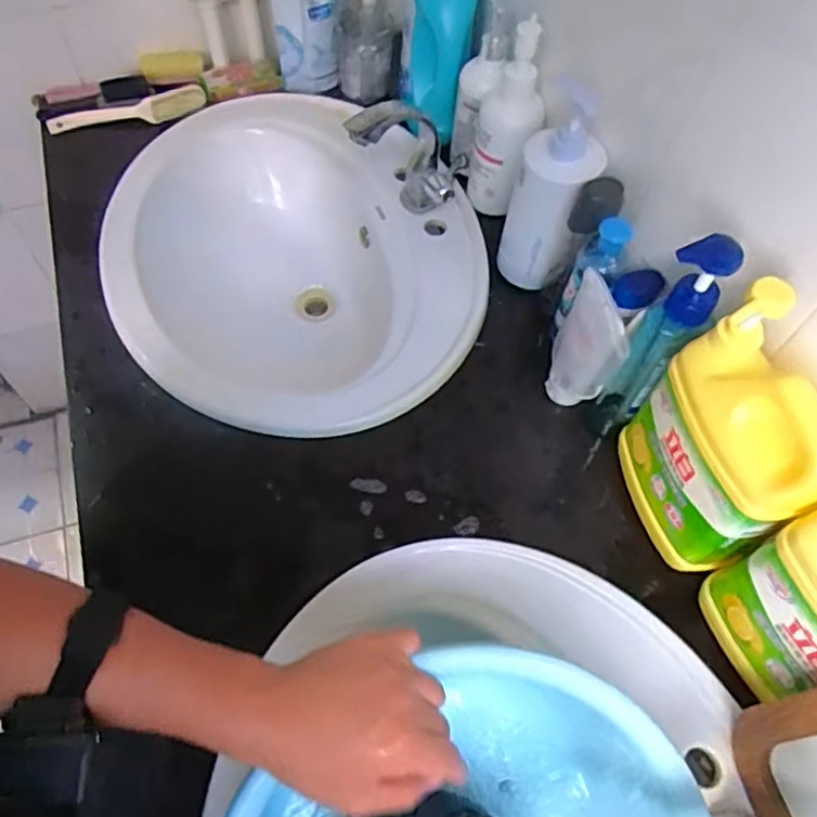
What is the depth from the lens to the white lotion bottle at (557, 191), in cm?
68.7
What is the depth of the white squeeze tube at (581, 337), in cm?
63.7
